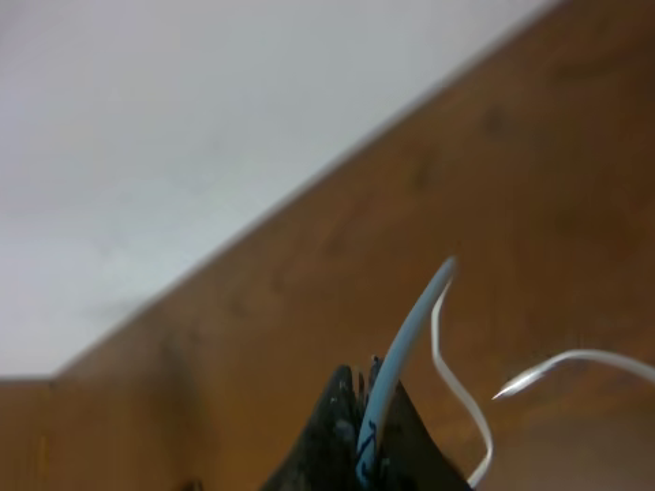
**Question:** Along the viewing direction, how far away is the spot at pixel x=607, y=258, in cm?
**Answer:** Looks like 34.2 centimetres.

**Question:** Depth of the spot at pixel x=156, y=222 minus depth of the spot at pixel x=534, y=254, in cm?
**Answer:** Roughly 22.3 centimetres farther from the camera.

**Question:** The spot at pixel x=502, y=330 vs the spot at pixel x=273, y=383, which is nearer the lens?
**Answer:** The nearer one is the spot at pixel x=502, y=330.

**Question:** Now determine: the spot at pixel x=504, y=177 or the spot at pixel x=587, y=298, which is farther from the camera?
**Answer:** the spot at pixel x=504, y=177

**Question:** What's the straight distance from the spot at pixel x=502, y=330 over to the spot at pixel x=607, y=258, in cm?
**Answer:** Estimated: 10.5 centimetres.

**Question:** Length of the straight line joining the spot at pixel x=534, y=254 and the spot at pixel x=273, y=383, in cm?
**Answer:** My estimate is 35.5 centimetres.

